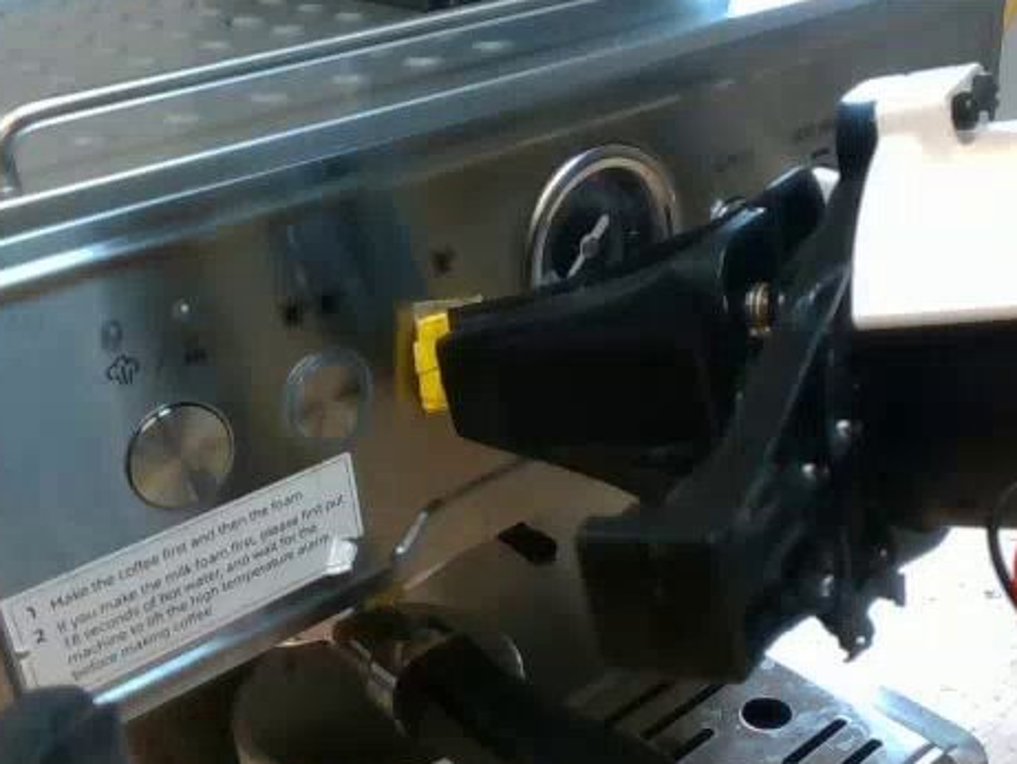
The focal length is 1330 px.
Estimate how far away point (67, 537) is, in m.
0.22
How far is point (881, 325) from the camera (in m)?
0.21
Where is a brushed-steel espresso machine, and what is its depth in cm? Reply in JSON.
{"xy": [195, 239], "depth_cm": 22.3}
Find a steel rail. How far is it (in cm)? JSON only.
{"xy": [418, 27], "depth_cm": 26.9}
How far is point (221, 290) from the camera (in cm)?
22.9
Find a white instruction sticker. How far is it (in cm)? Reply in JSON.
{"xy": [184, 581], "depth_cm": 24.3}
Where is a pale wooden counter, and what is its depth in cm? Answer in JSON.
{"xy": [1011, 659], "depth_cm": 60.2}
